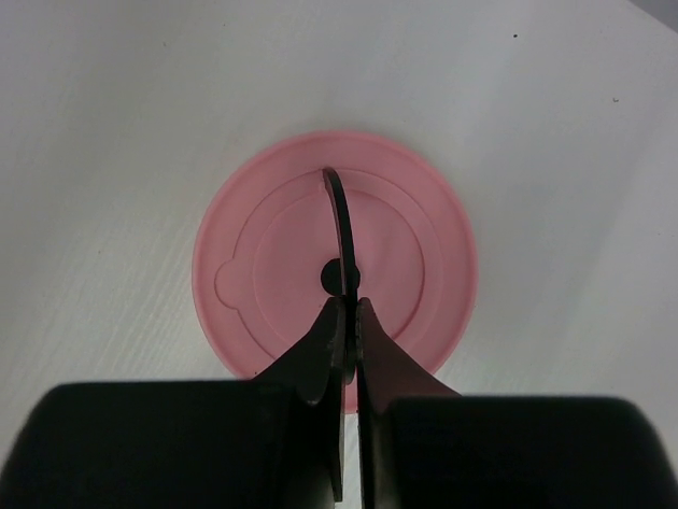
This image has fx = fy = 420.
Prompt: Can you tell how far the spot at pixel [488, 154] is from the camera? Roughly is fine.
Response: around 19 centimeters

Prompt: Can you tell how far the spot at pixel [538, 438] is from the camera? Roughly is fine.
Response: around 3 centimeters

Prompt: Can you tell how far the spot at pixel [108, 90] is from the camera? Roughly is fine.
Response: around 18 centimeters

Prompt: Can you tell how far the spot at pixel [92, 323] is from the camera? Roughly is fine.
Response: around 18 centimeters

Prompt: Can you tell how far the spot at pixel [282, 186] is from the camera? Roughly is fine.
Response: around 17 centimeters

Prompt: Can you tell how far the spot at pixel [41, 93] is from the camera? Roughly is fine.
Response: around 17 centimeters

